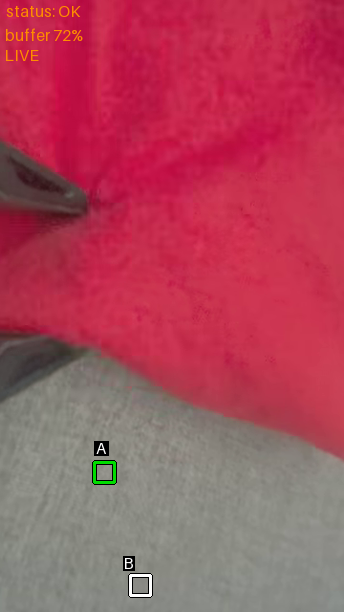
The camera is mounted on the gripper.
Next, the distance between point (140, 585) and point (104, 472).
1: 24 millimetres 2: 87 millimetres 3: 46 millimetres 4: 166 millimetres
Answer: 1
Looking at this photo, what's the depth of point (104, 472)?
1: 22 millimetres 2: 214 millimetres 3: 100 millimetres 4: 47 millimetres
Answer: 3
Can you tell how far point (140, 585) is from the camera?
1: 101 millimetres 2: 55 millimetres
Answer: 1
